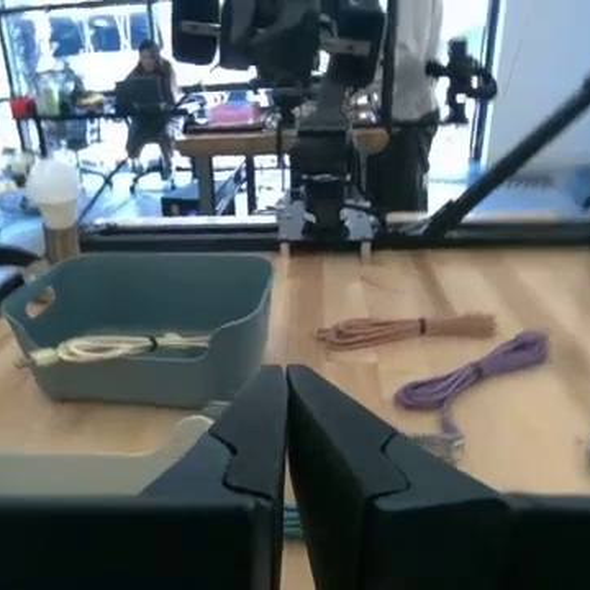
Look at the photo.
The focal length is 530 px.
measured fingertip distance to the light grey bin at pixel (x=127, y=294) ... 0.425 meters
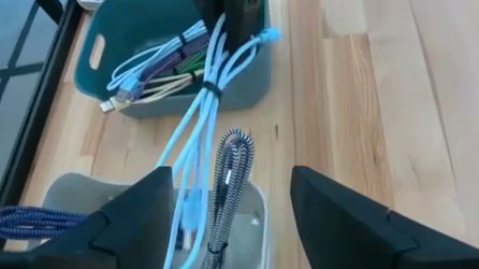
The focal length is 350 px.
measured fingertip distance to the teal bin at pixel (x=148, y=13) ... 0.363 meters
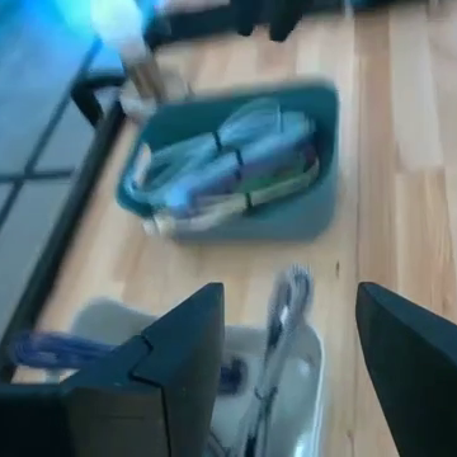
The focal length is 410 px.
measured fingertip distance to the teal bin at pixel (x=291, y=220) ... 0.230 meters
